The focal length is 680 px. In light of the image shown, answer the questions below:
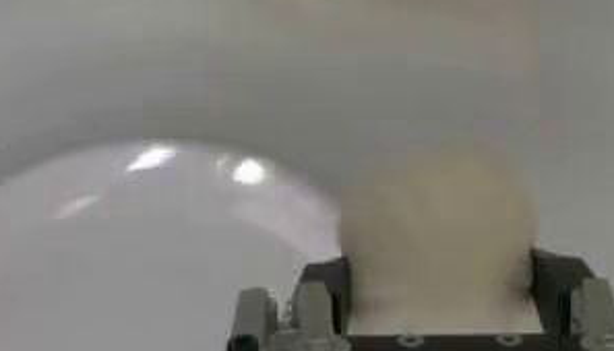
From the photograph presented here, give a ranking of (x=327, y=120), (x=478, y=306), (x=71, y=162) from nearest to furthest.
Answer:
(x=478, y=306), (x=71, y=162), (x=327, y=120)

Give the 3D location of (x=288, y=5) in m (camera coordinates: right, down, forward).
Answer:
(-0.011, -0.114, 0.453)

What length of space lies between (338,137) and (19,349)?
22.0cm

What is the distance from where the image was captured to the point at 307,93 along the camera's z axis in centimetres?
45.4

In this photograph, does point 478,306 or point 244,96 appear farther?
point 244,96

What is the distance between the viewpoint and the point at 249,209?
0.431 metres

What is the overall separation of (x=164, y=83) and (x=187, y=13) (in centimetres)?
4.7

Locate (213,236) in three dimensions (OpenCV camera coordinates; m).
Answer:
(-0.054, 0.036, 0.431)

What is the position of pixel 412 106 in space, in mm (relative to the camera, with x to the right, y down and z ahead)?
(74, -48, 468)

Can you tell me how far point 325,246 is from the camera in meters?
0.438

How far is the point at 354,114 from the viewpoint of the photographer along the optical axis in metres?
0.460

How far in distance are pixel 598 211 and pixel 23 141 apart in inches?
15.39

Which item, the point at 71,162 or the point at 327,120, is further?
the point at 327,120

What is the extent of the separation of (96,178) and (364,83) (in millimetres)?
177

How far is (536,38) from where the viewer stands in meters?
0.487

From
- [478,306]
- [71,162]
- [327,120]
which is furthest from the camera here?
[327,120]

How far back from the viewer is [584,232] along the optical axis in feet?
1.606

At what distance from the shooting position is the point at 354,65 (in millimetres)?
461

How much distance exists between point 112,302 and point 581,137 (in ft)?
1.117

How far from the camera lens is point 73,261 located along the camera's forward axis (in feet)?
1.374

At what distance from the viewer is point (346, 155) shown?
0.458m

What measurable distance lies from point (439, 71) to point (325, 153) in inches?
3.98
